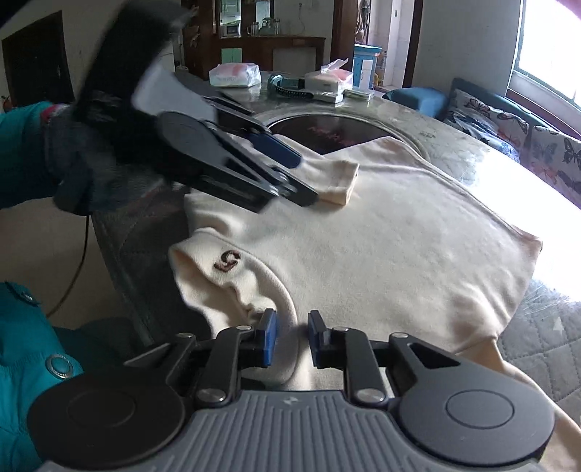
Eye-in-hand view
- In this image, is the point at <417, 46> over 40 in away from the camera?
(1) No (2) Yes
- 2
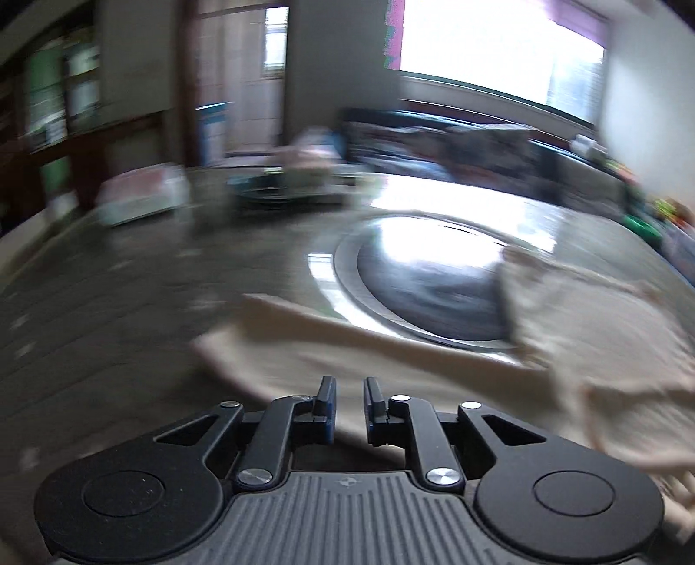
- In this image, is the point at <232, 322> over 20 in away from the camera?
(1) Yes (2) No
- 2
